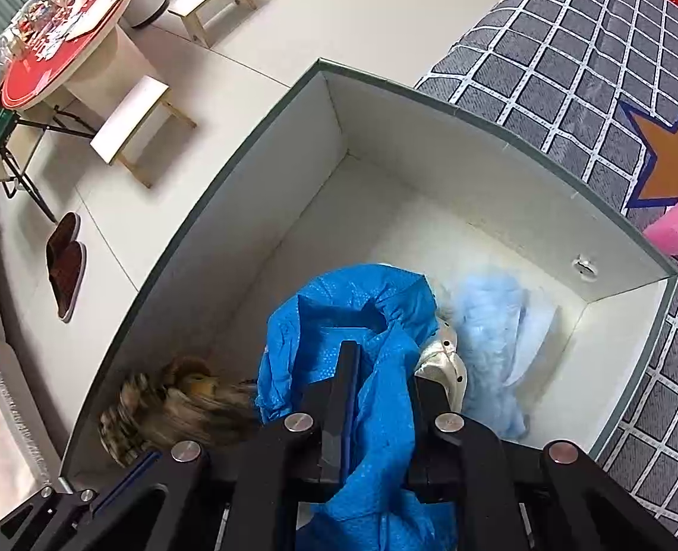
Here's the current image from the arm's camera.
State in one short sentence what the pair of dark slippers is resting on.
The slippers are on the tiled floor.
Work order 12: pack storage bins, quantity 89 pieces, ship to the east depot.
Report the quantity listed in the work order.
89 pieces
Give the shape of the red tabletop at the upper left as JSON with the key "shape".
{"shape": "round"}
closest to cam between pixel 659,460 and pixel 343,402?
Pixel 343,402
Looking at this photo, is pixel 412,397 or the white box at 230,182 farther from where the picture was taken?
The white box at 230,182
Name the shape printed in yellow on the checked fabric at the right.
The star is brown, not yellow.
